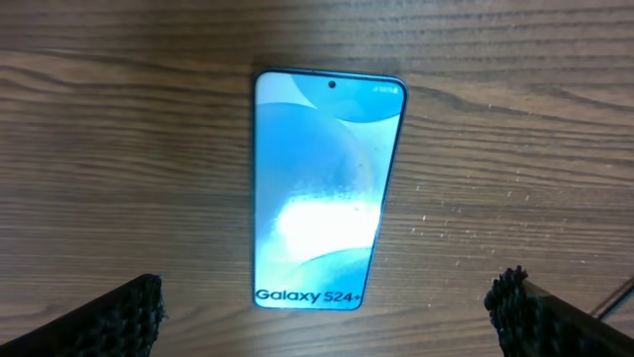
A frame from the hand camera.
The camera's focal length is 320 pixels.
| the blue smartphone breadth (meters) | 0.073 |
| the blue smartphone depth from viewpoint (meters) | 0.165 |
